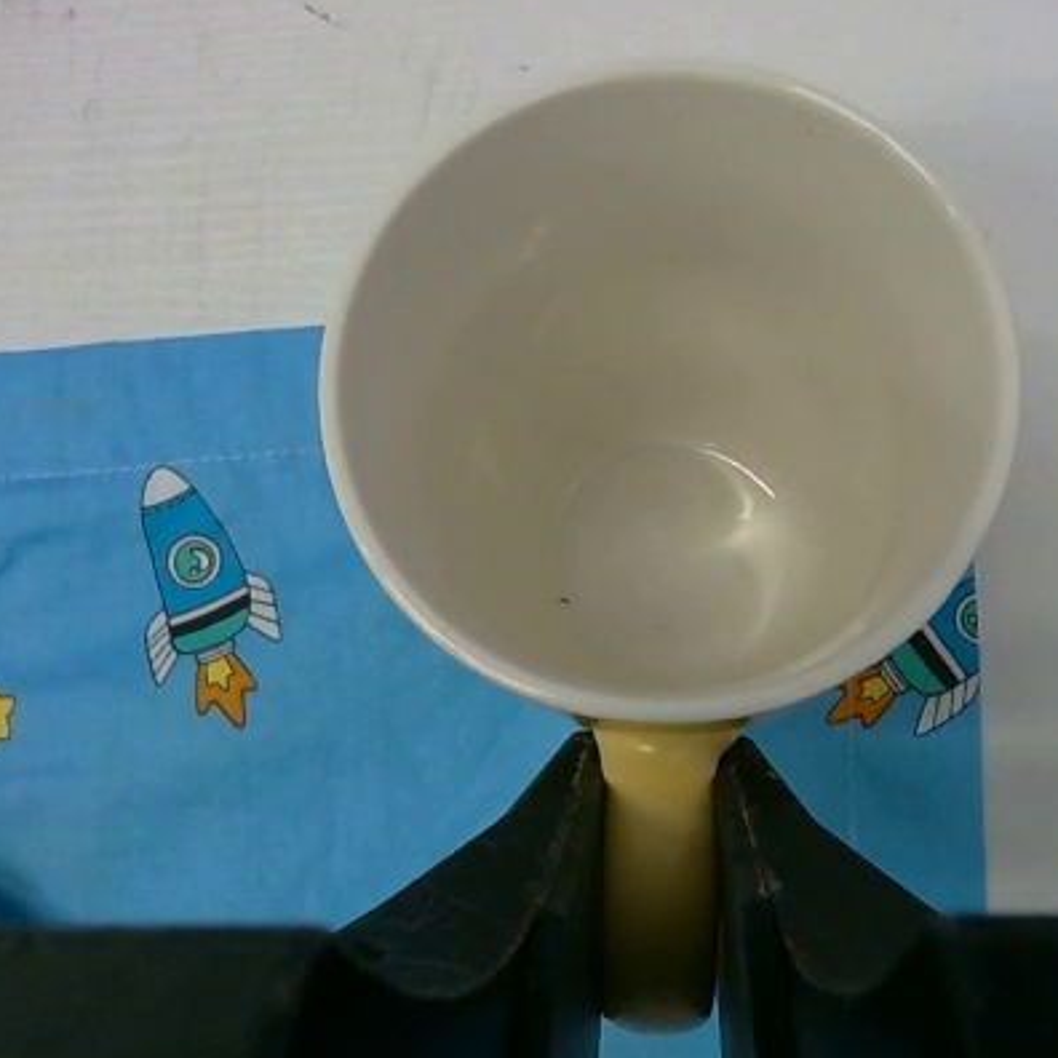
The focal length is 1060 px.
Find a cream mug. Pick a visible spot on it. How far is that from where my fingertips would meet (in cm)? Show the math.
Where the fingertips would meet: at (659, 756), depth ~ 14.9 cm
Cream mug: at (671, 372), depth ~ 15.8 cm
Ahead = object depth - fingertip depth = 15.8 - 14.9 = 0.9 cm
Right of the fingertips ~ 0.2 cm
Down from the fingertips ~ -5.6 cm
Total distance = sqrt(ahead**2 + right**2 + down**2) = sqrt(0.9**2 + 0.2**2 + (-5.6)**2) = 5.7 cm
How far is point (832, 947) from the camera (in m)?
0.074
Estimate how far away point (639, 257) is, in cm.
14.1
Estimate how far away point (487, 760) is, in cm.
21.6
